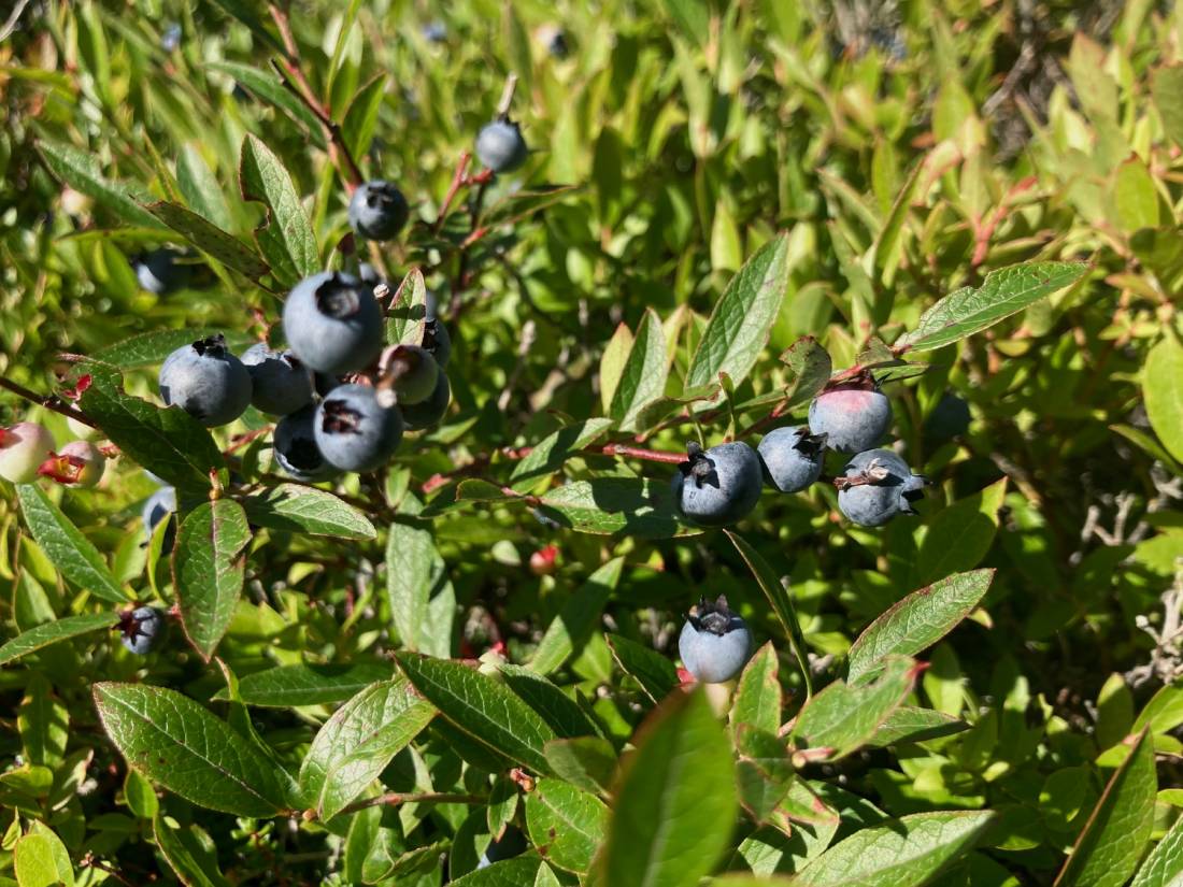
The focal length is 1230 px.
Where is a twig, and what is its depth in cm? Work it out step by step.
Pixel: (409, 799)
Edges: (304, 815), (486, 799)
Apparent size = √((486 − 304)² + (815 − 799)²) = 183 px
Actual size ≈ 1.8 cm
Depth = focal length × actual size ÷ apparent size = 1230 × 1.8 ÷ 183 = 12.1 cm
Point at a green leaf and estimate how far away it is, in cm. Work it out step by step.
Pixel: (188, 748)
Edges: (94, 689), (283, 807)
Apparent size = √((283 − 94)² + (807 − 689)²) = 223 px
Actual size ≈ 2.1 cm
Depth = focal length × actual size ÷ apparent size = 1230 × 2.1 ÷ 223 = 11.6 cm
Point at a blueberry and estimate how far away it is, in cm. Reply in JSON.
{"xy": [333, 323], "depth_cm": 9.6}
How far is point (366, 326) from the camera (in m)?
0.097
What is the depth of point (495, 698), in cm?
11.0
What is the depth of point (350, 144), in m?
0.151
